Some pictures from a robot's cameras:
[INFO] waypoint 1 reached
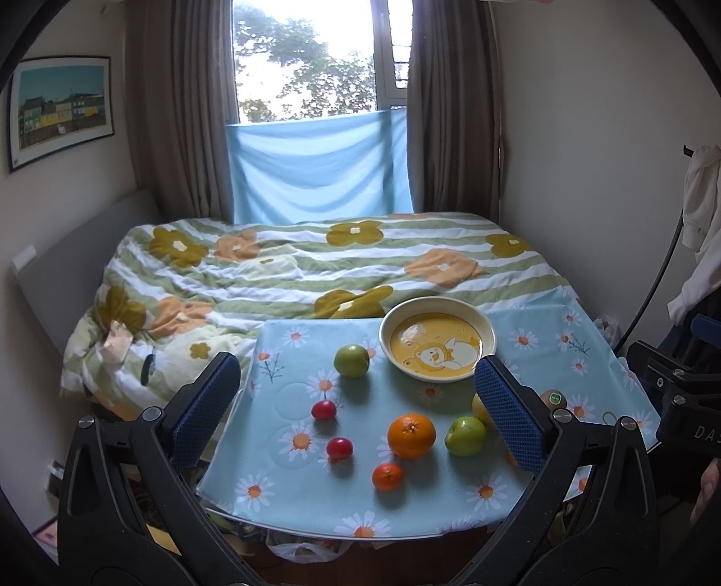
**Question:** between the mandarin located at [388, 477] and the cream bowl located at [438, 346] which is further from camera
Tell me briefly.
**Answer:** the cream bowl

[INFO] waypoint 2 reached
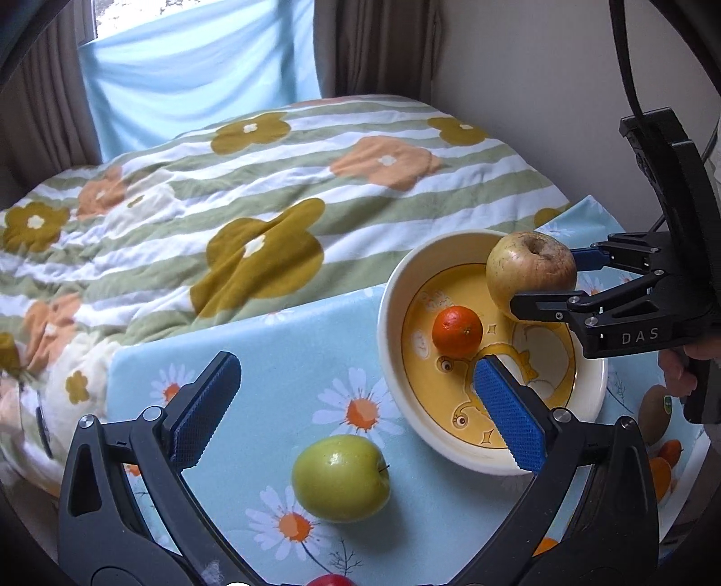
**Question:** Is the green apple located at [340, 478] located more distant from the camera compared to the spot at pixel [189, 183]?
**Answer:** No.

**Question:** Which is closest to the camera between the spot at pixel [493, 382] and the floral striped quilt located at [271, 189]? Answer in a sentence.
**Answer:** The spot at pixel [493, 382] is in front.

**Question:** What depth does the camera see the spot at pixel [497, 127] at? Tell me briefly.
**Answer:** Depth: 91.6 centimetres.

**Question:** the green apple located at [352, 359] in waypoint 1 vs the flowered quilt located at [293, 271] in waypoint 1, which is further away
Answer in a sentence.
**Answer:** The farther one is the flowered quilt.

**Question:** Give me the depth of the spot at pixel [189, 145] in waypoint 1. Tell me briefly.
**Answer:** Looks like 122.8 centimetres.

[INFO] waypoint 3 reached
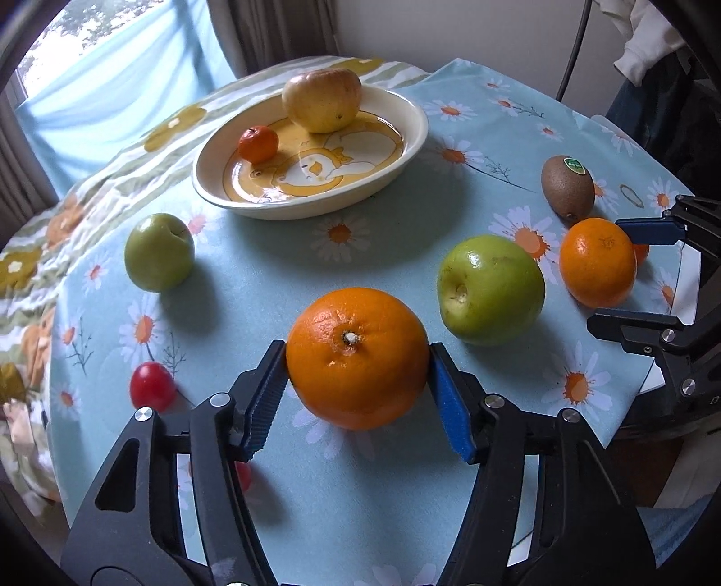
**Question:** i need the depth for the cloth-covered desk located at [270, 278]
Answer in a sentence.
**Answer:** The camera is 16.9 centimetres from the cloth-covered desk located at [270, 278].

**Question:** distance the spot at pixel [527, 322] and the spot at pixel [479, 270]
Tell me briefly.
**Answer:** Approximately 3.6 centimetres.

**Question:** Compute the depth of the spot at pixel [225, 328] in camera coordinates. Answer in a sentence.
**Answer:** It's 15.3 centimetres away.

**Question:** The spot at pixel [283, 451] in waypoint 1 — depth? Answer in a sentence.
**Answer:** It's 31.0 centimetres away.

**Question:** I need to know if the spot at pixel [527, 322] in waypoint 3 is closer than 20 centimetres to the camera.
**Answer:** Yes.

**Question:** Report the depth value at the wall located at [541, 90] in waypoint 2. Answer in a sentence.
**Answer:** The depth is 64.6 centimetres.

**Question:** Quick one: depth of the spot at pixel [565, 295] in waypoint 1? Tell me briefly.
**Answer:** Estimated at 51.9 centimetres.

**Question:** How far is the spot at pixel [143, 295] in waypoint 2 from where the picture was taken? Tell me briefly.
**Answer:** 42.8 centimetres.

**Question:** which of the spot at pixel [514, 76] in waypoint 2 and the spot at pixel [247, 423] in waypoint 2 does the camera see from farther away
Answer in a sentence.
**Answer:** The spot at pixel [514, 76] in waypoint 2 is the more distant one.

